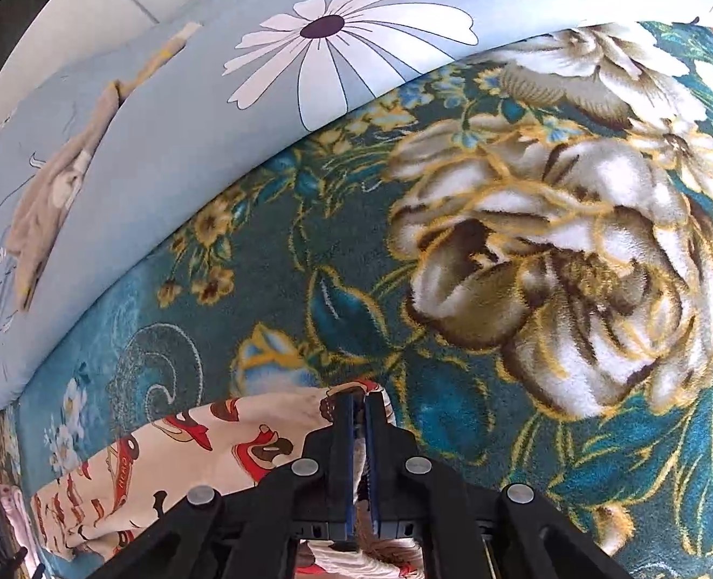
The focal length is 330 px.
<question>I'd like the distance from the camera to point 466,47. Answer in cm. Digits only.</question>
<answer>19.1</answer>
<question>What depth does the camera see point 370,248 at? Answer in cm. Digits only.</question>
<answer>18.3</answer>
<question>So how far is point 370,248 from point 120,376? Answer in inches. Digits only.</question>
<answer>10.0</answer>
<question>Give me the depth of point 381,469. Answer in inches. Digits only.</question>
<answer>2.9</answer>
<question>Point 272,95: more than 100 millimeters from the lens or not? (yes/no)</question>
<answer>Yes.</answer>
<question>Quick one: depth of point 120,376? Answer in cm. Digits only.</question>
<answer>24.2</answer>
